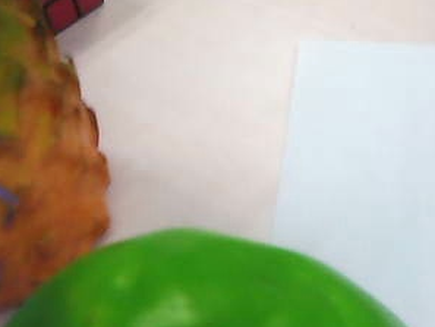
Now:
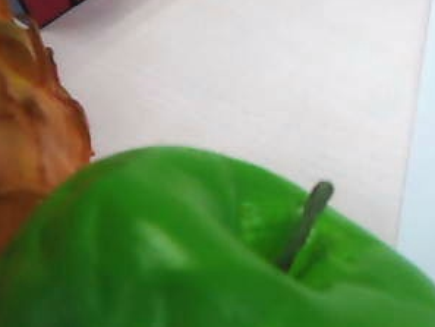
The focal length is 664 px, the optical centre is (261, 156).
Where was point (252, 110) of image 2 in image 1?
[188, 114]
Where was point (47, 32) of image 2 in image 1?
hidden
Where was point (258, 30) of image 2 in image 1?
[191, 59]
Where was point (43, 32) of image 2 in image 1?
hidden
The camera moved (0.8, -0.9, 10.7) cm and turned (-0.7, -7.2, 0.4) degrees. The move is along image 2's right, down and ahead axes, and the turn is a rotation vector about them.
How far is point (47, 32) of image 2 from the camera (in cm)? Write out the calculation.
In image 1: hidden, so can't triangulate
Depth ≈ 26.4 cm
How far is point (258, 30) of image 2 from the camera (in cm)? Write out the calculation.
In image 1: (191, 59)
Lens distortion: small
Corrected for the turn = (191, 59) rotated by (0.7, 7.2, -0.4) degrees = (274, 51)
Parallax in y = 51 − 30 = 21 px
Pixels from centre = 51 − 156 = -105 px
Depth = (focal length × move down − pixels from centre × move ahead) / parallax = (664 × (-0.9) − (-105) × 10.7) / 21 = (-597.6 − (-1123.5)) / 21 = 525.9 / 21 = 25.0 cm
